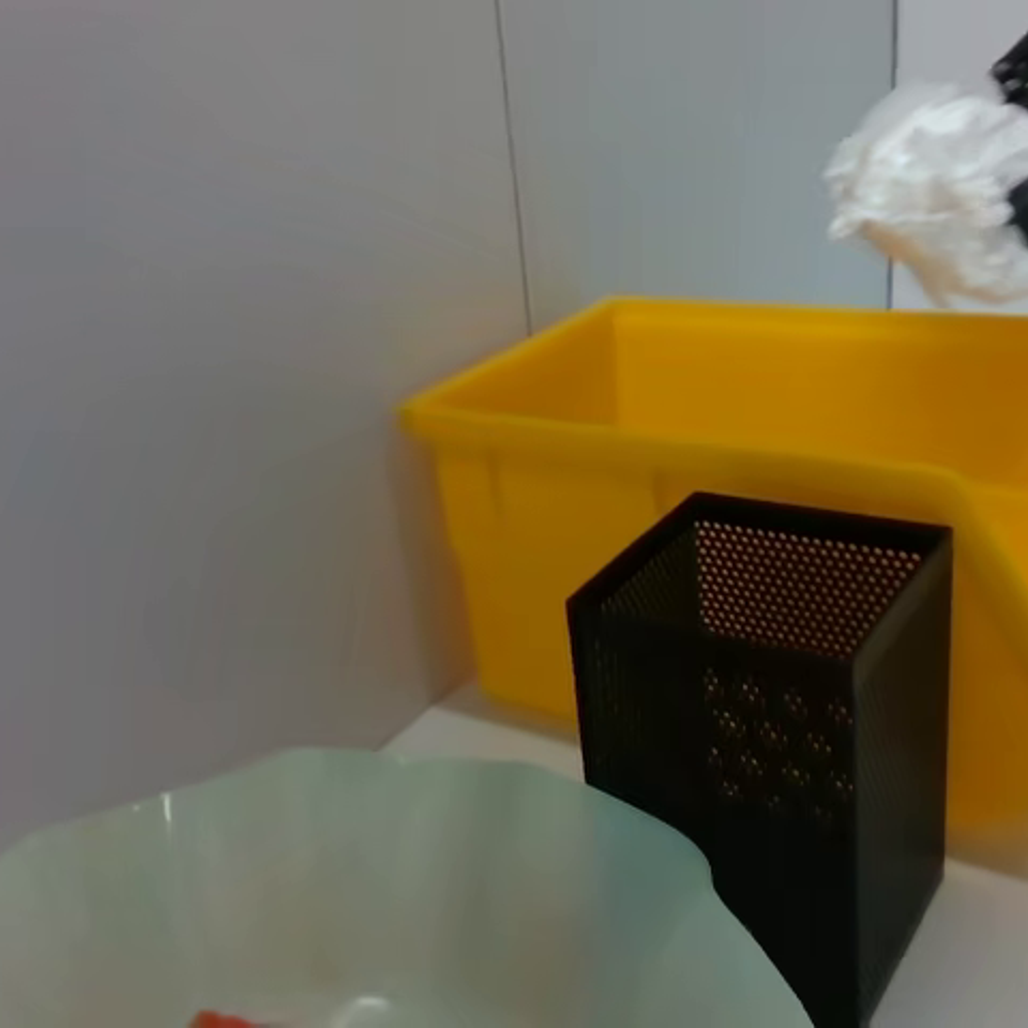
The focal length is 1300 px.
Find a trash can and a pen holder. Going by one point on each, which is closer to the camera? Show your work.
Trash can: at (769, 427), depth ≈ 49.7 cm
Pen holder: at (769, 793), depth ≈ 30.0 cm
Depths: 30.0 < 49.7
Answer: pen holder
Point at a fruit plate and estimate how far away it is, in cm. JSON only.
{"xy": [363, 855], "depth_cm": 34.5}
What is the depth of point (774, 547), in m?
0.35
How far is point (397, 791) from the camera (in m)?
0.35
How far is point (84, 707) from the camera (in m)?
0.35
